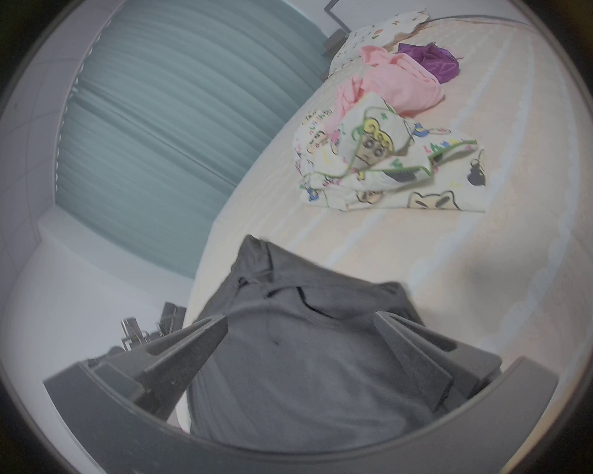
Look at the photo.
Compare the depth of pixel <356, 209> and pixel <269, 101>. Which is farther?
Pixel <269, 101>.
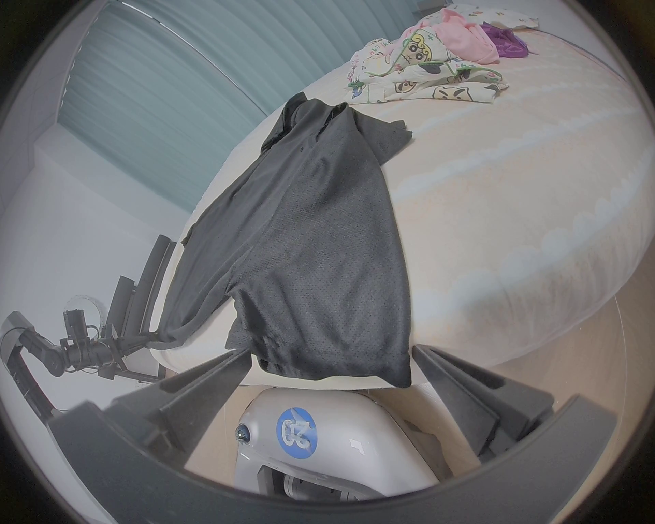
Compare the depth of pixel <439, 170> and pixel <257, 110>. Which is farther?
Pixel <257, 110>.
